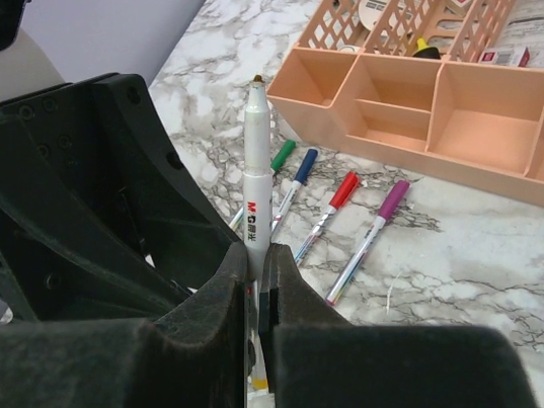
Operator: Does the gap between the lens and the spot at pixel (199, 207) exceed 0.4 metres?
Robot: no
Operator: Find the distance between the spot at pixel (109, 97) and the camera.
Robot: Around 0.162 metres.
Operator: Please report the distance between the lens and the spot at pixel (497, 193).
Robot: Approximately 0.337 metres.
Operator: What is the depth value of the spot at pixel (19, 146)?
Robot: Estimated at 0.129 metres.
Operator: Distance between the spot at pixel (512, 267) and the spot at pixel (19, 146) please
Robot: Approximately 0.335 metres.
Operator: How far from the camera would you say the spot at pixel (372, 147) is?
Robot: It's roughly 0.388 metres from the lens.
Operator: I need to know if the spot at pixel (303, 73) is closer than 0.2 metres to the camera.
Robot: no
